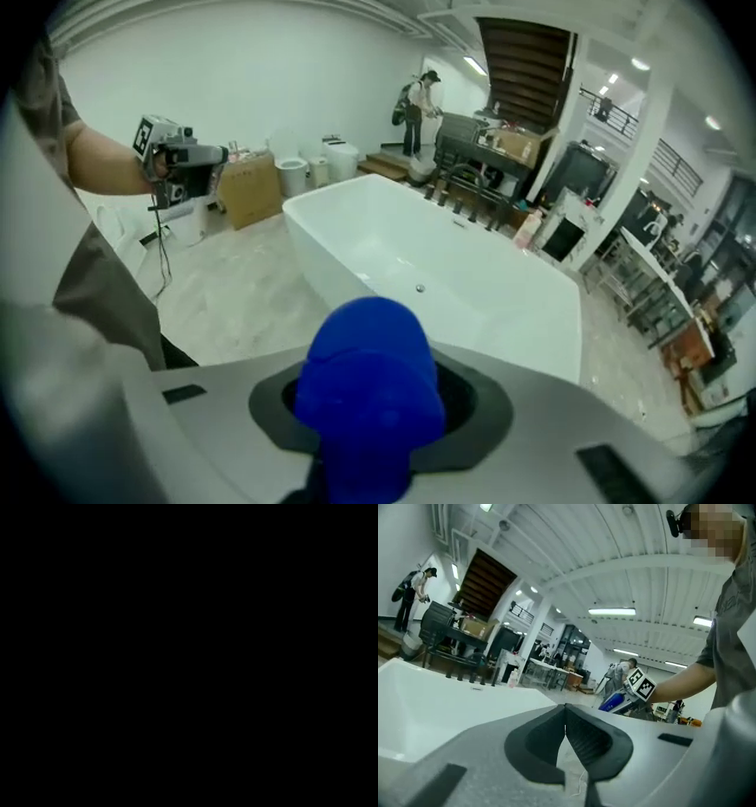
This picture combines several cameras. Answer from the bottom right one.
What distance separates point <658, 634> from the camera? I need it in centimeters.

272.0

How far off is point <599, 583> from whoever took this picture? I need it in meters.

1.988

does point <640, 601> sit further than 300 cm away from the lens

no

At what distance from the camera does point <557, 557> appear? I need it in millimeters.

1638

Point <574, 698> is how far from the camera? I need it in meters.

3.495

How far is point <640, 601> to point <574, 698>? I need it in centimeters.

337.6

